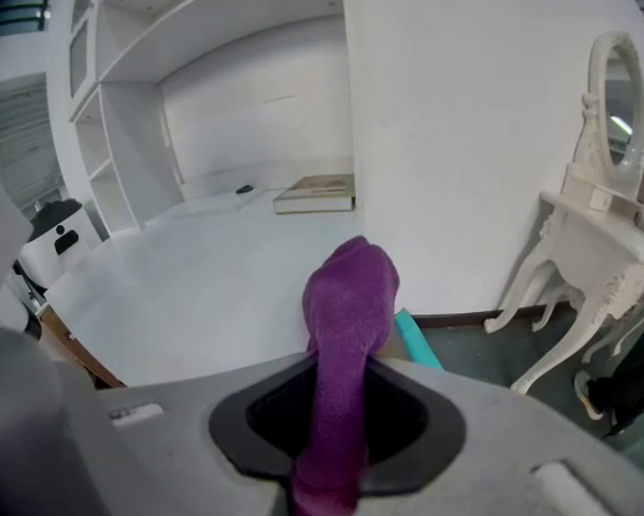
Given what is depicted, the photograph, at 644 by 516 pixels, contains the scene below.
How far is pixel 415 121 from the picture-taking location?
1.362ft

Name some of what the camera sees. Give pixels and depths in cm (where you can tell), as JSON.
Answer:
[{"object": "flat book", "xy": [316, 194], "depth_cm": 35.3}, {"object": "white dressing table", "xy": [602, 189]}, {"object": "purple cloth", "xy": [346, 350], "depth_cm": 9.2}]

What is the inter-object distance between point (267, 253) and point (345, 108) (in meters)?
0.466

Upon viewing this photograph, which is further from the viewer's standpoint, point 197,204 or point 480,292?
point 480,292

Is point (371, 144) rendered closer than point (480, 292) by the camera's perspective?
Yes

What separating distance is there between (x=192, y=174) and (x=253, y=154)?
28.5 centimetres

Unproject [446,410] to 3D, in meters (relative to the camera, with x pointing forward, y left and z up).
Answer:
(0.042, -0.039, -0.050)

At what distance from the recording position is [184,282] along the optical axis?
22.4 centimetres

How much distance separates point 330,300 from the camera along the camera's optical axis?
10.6cm

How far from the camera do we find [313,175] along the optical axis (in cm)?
54.5

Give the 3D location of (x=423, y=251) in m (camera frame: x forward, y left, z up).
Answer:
(0.642, -0.378, 0.024)

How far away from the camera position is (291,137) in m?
0.509

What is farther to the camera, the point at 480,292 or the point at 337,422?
the point at 480,292

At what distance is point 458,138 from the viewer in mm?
410

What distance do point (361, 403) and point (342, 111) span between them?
0.607m

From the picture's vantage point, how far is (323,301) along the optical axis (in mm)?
107

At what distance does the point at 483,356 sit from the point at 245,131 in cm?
138.3

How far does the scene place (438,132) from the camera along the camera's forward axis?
16.38 inches
